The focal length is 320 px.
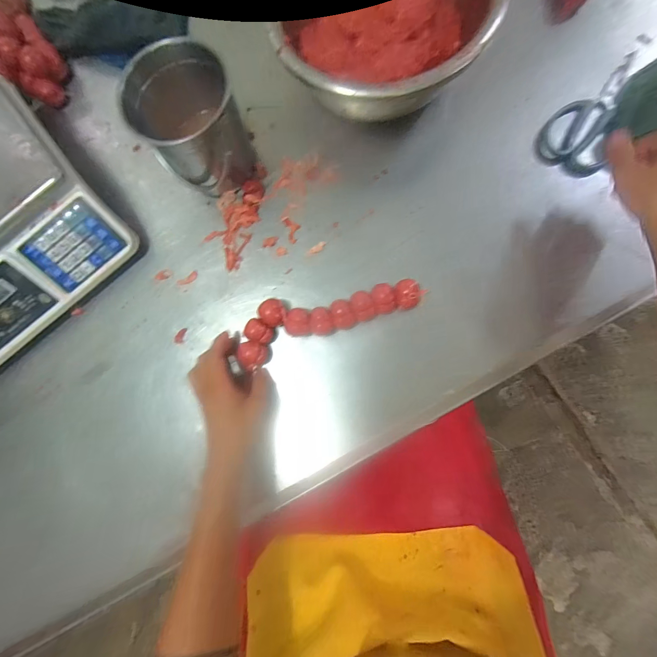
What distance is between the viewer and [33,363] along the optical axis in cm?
48.5

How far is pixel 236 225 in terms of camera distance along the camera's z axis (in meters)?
0.474

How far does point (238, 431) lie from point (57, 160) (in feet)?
1.418

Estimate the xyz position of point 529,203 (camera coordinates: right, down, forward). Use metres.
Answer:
(0.274, -0.170, 0.435)

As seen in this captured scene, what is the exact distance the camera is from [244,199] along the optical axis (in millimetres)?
476

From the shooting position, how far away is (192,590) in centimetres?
29.9

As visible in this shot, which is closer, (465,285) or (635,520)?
(465,285)

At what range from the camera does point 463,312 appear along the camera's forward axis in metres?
0.449

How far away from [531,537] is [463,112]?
1.302 meters

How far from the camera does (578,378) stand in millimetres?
1190

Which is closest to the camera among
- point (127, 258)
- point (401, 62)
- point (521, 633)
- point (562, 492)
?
point (521, 633)

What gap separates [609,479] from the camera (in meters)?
1.151

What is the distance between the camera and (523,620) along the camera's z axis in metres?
0.336

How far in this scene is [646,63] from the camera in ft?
1.428

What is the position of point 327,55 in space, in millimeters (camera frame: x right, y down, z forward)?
(-2, -374, 437)

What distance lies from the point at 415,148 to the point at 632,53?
323mm

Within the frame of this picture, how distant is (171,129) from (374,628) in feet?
2.066

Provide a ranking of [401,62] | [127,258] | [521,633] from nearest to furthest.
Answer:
[521,633], [401,62], [127,258]

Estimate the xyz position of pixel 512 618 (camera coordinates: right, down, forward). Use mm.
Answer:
(194, 306, 336)

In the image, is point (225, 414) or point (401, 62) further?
point (401, 62)

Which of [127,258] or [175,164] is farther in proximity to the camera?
[127,258]

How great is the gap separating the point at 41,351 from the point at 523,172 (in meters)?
0.749

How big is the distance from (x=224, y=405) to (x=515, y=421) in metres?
1.135
